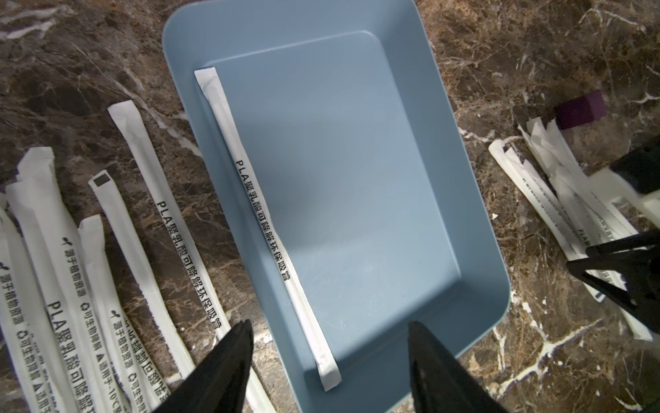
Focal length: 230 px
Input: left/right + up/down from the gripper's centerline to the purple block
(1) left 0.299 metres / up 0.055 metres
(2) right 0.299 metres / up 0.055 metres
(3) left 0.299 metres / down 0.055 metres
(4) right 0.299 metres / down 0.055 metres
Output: (2) right 0.299 metres / up 0.055 metres
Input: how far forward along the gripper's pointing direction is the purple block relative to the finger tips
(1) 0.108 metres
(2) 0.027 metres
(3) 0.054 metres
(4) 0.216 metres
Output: (4) 0.216 metres
